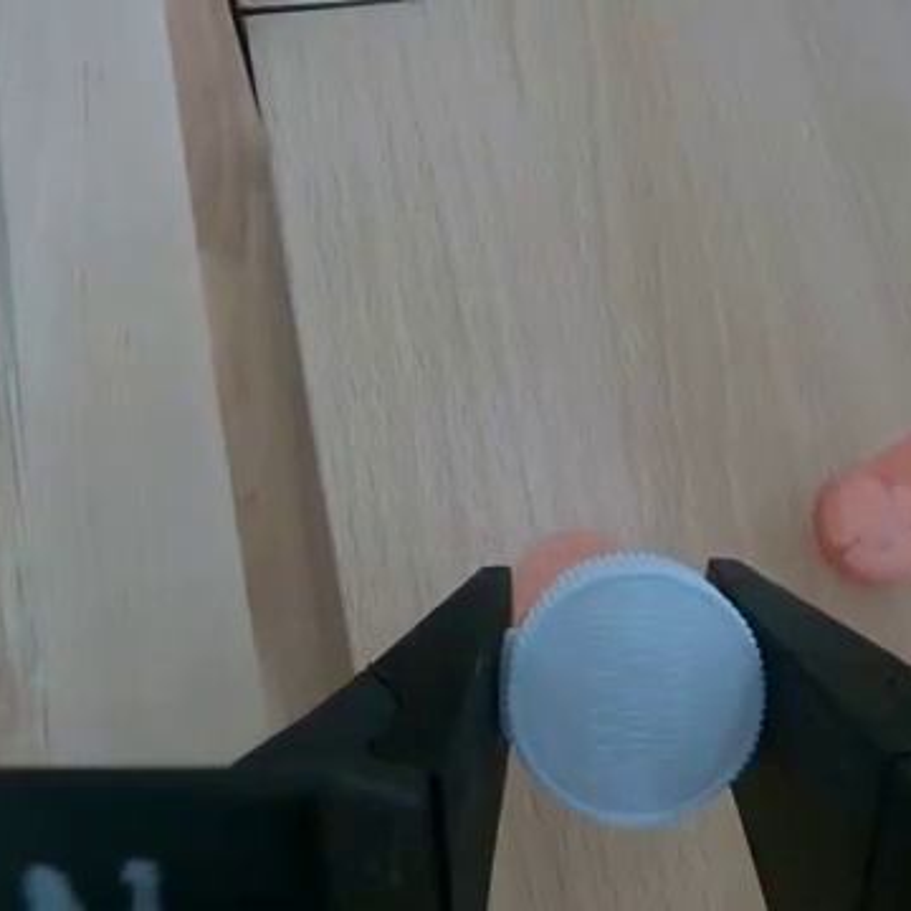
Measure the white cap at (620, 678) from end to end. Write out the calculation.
True span ≈ 2.6 cm
Edges: (542, 600), (728, 786)
Apparent span = sqrt((728 - 542)^2 + (786 - 600)^2) = 263 px
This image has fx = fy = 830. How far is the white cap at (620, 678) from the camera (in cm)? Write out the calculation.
Distance from the camera = focal length * true span / apparent span = 830 * 2.6 / 263 = 8.2 cm
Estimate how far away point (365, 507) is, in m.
0.147
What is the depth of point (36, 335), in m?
0.194
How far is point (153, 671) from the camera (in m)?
0.177
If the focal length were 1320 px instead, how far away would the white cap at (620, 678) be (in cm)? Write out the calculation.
Distance from the camera = focal length * true span / apparent span = 1320 * 2.6 / 263 = 13.0 cm
